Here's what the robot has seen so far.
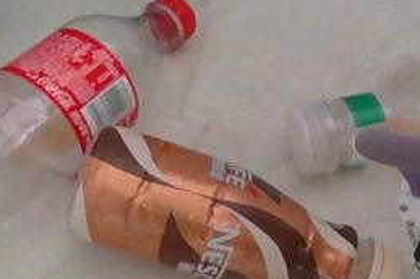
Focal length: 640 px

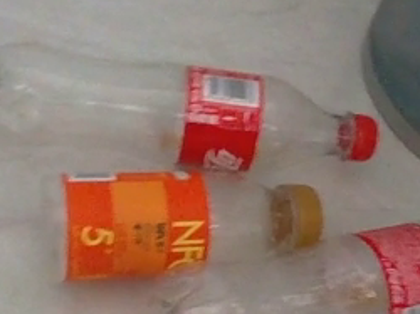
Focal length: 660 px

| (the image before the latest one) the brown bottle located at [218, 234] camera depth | 29 cm. |
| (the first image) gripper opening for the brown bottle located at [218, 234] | 5 cm. |
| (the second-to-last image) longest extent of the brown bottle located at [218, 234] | 16 cm. |
